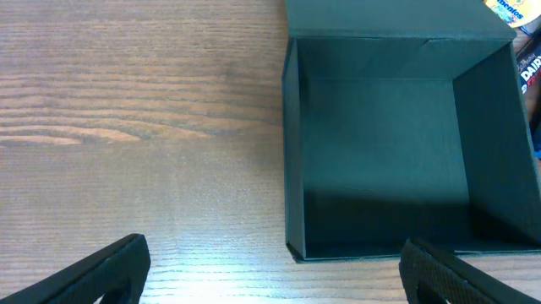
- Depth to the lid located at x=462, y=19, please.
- Around 251 millimetres.
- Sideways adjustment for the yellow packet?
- Something like 265 millimetres to the right.
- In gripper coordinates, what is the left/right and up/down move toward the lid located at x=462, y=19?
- Shift 176 millimetres to the right and 72 millimetres up.
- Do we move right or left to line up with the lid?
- Right, I think.
